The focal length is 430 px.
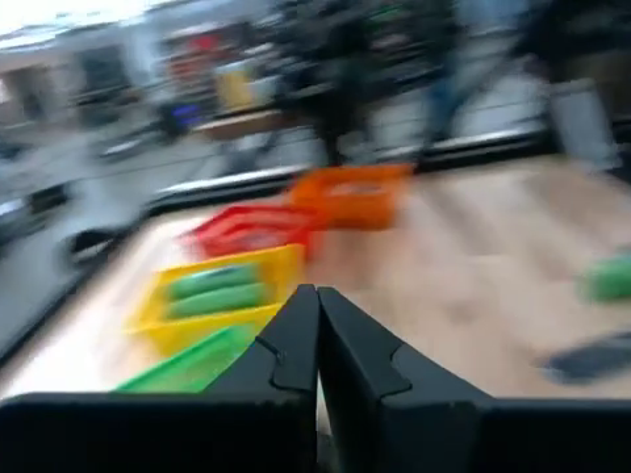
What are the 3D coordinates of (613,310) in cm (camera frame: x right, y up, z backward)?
(27.8, -7.0, -41.9)

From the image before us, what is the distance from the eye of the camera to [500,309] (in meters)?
0.45

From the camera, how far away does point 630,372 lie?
34.9 cm

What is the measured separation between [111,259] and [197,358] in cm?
51.1

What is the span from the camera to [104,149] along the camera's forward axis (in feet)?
13.73

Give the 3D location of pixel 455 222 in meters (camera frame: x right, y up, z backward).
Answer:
(0.207, 0.020, -0.653)

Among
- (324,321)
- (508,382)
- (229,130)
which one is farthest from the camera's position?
(229,130)

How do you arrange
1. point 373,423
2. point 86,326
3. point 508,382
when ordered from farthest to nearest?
point 86,326, point 508,382, point 373,423

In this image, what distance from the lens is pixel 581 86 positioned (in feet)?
2.64

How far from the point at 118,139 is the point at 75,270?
3.91 meters

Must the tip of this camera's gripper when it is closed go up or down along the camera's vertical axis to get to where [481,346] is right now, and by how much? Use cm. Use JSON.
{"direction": "down", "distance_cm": 8.1}

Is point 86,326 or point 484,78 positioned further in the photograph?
point 484,78

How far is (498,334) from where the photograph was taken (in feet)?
1.36

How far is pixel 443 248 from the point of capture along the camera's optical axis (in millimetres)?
590

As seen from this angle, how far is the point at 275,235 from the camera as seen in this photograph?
0.69m

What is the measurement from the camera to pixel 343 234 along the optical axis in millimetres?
688

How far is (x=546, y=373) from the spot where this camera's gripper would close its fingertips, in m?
0.32

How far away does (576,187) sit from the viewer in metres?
0.68

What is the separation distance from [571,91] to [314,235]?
0.53 meters

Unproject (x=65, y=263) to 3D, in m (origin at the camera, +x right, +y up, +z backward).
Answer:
(-0.487, -0.052, -0.786)

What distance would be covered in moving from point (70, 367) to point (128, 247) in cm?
36.4

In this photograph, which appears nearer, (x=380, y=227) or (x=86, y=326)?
(x=86, y=326)

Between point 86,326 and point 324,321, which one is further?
point 86,326

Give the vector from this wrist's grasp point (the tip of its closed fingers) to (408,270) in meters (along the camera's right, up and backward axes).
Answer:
(0.116, -0.023, -0.447)

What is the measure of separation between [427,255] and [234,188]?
0.54 m

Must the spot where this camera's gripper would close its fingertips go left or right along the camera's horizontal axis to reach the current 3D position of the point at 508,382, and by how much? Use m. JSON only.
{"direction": "right", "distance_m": 0.154}

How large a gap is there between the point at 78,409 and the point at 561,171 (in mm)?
849
